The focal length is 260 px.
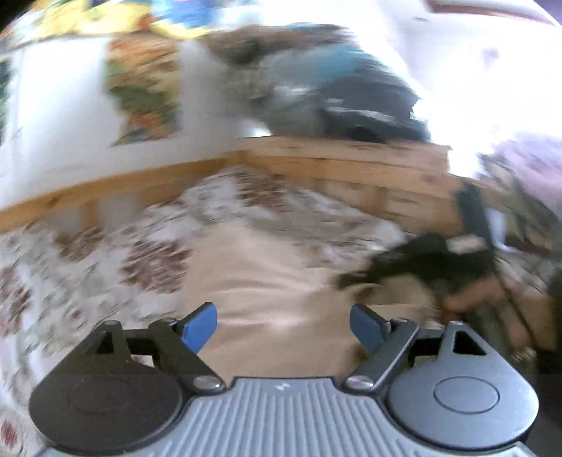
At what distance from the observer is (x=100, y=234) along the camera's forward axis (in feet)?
1.878

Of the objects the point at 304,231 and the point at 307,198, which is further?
the point at 307,198

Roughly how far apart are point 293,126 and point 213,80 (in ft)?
1.364

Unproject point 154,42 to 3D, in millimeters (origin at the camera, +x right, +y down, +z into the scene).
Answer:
(-432, -666, 591)

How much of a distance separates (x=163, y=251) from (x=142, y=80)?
57.6 cm

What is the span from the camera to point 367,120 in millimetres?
529

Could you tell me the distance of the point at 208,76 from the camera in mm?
779

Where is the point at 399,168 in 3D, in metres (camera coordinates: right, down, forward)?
(0.267, -0.173, 0.542)

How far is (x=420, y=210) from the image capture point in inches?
21.76

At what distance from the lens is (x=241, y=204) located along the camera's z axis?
64.5 centimetres

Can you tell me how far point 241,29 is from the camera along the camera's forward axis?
1.882 ft

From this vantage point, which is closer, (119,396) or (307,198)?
(119,396)

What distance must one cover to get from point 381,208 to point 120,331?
62.3 centimetres

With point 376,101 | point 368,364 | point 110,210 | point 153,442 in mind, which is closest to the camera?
point 153,442

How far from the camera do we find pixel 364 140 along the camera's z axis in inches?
23.04

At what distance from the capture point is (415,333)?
0.084 metres

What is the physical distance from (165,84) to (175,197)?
0.394 metres

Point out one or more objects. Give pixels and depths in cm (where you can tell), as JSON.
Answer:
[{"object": "beige garment", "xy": [281, 296]}, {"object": "floral bedspread", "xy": [88, 266], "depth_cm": 45.9}]
